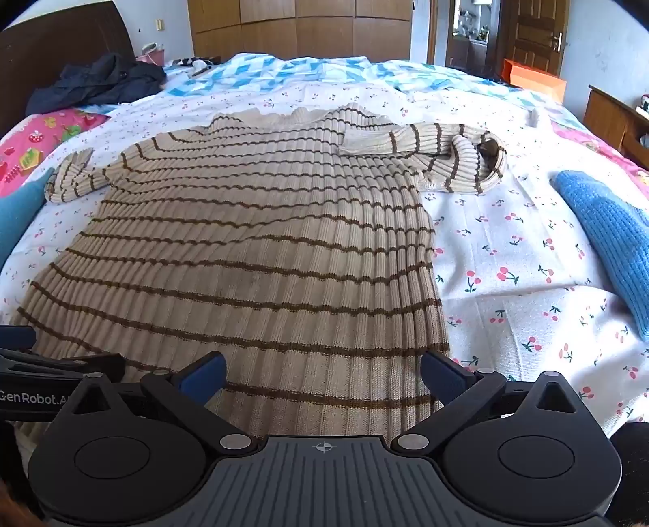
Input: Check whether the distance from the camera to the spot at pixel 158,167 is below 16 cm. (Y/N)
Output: N.
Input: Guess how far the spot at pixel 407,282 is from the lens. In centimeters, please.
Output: I'd say 18.6 cm.
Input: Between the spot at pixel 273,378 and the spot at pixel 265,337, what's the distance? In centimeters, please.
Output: About 2.6 cm apart.
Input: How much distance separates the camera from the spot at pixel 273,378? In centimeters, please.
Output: The spot at pixel 273,378 sits about 15.1 cm away.
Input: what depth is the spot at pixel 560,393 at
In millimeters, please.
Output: That's 64 mm.
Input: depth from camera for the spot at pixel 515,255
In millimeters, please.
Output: Its depth is about 206 mm.
